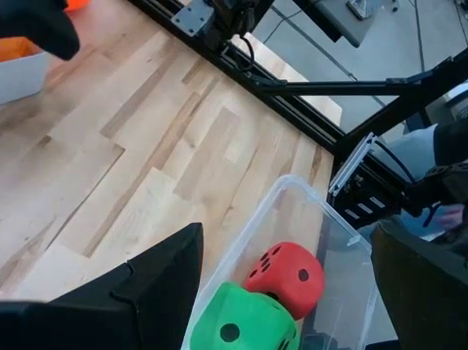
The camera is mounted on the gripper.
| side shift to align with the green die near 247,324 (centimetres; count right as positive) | -2.0 |
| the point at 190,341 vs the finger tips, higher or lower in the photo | lower |
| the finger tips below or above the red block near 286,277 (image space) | above |
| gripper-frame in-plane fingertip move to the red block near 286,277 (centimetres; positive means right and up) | 2.7, -20.5 |
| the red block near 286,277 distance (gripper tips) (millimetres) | 322 |
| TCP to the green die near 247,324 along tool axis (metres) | 0.132 |
